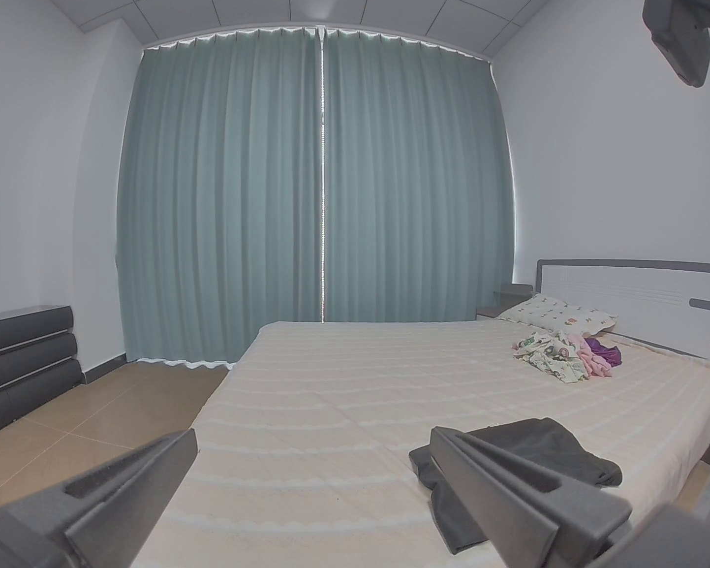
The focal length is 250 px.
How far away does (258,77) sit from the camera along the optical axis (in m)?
1.662

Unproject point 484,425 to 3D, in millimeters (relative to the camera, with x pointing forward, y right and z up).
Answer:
(464, 279, -281)

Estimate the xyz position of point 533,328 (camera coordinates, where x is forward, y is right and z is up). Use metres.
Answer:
(1.406, 1.090, -0.243)

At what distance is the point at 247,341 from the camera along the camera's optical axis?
5.873 ft

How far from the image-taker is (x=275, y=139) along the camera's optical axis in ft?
5.692

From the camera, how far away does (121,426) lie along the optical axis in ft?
2.518

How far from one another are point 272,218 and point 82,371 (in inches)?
68.81

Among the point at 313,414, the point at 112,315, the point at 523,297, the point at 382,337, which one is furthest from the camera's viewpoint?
the point at 523,297

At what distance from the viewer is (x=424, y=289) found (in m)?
2.024

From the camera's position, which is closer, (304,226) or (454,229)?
(304,226)

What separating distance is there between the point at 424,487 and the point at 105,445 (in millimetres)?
1225

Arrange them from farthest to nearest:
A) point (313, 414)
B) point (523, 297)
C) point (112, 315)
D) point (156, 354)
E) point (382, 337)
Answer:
point (523, 297) → point (156, 354) → point (112, 315) → point (382, 337) → point (313, 414)

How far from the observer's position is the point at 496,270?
2170 mm

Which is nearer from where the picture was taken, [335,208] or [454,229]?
[335,208]

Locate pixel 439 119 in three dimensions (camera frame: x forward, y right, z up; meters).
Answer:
(1.980, 0.753, 1.392)

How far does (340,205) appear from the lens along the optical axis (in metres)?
1.849

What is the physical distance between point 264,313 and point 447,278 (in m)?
1.452

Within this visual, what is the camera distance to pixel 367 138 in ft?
6.112

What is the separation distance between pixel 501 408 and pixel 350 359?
1.645 feet

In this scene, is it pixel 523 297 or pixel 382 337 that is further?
pixel 523 297

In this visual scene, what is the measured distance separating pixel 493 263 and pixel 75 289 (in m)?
3.204

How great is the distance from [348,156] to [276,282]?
3.545 ft

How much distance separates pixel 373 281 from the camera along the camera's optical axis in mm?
1935
